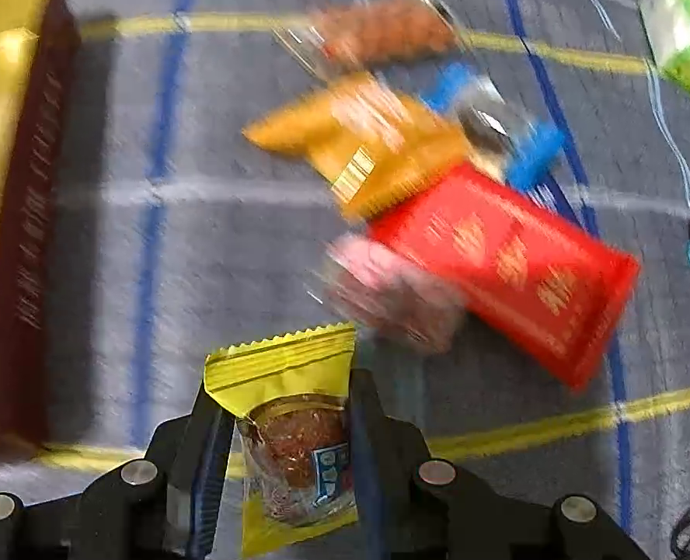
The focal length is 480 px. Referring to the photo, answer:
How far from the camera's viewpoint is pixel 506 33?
0.26m

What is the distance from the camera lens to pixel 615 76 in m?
0.27

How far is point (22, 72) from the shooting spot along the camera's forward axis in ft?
0.47

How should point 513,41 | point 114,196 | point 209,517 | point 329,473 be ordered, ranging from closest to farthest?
point 209,517 → point 329,473 → point 114,196 → point 513,41

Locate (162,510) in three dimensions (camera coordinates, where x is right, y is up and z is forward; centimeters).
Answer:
(-3.0, -4.0, 7.1)

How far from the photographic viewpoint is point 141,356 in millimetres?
166

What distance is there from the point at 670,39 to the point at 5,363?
0.44 metres

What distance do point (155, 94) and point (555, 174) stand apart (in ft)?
0.67

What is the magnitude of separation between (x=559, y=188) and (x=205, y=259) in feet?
0.53

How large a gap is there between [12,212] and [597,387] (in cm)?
25.0

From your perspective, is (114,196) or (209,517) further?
(114,196)

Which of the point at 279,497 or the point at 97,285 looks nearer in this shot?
the point at 279,497

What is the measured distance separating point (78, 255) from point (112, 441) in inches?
3.04

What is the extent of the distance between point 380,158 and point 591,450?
155mm

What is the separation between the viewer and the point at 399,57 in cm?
22.6

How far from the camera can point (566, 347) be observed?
0.543 feet

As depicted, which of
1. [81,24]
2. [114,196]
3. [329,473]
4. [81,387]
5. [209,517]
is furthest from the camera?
[81,24]

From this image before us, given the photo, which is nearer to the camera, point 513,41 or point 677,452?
point 677,452

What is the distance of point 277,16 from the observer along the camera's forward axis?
23.3cm

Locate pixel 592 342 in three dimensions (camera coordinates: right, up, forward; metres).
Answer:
(0.095, -0.025, 0.166)

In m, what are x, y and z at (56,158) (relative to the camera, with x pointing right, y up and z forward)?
(-0.128, 0.054, 0.181)

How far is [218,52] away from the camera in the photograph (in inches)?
8.62

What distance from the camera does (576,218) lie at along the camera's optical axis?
21.9cm
